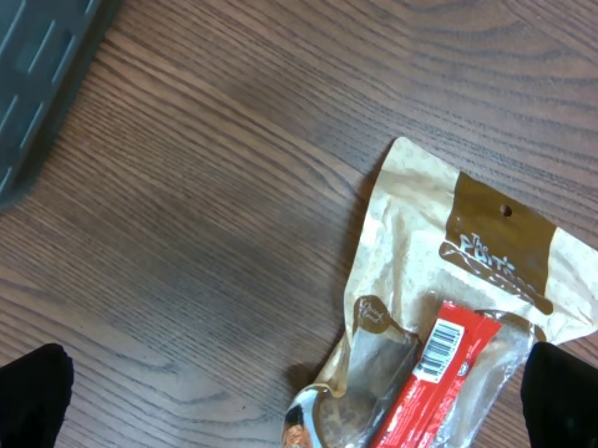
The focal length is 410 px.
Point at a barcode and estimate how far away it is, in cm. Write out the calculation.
Pixel: (444, 340)
Edge pixels: (426, 380), (452, 322)
Apparent size = √((452 − 426)² + (380 − 322)²) = 64 px
Real size ≈ 3.3 cm
Depth = focal length × real size / apparent size = 410 × 3.3 / 64 = 21.1 cm
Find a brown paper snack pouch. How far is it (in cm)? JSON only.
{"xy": [455, 247], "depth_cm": 21.2}
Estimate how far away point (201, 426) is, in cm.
26.2
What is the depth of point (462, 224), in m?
0.22
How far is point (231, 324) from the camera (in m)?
0.26
